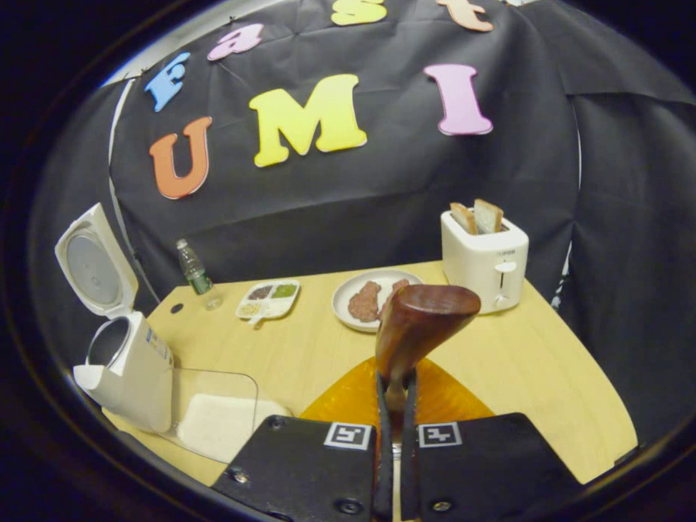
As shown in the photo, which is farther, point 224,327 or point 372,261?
point 372,261

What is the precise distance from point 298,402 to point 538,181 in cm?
91.8

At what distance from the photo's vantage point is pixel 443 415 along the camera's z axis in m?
0.072

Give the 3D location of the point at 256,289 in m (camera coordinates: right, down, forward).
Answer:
(-0.264, 0.091, 0.663)

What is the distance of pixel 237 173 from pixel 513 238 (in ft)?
2.576

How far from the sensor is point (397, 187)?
2.210 feet

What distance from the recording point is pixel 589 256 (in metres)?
0.527

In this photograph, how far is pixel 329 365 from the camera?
38.1cm

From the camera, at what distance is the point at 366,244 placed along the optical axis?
76.0cm

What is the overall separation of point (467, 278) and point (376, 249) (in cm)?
40.6

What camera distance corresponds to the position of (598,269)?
19.26 inches

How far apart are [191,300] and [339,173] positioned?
0.676 metres

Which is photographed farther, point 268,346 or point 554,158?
point 554,158

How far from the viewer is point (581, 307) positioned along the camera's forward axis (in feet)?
1.943

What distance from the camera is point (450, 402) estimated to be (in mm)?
81

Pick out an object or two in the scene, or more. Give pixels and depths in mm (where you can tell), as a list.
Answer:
- white toaster (485, 258): 341 mm
- cooker (125, 367)
- wooden table (532, 370): 251 mm
- brown wooden spoon (424, 323): 78 mm
- small bottle (192, 266): 565 mm
- divided condiment tray (268, 299): 601 mm

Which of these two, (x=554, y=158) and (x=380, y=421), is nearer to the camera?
(x=380, y=421)

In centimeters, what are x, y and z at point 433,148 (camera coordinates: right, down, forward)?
(23.2, -37.1, 60.6)
